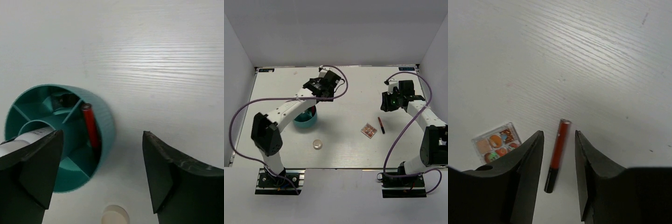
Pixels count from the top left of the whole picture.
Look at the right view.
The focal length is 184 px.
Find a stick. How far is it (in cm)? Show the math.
Location: (557, 155)
Opposite edges: (547, 193), (566, 120)
Size in the image = sqrt((566 - 547)**2 + (193 - 120)**2) = 75 px
Actual size ~ 10.5 cm
Depth = focal length * actual size / size in the image = 184 * 10.5 / 75 = 25.8 cm
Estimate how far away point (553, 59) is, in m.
0.228
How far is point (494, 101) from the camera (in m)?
0.251
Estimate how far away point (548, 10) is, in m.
0.218
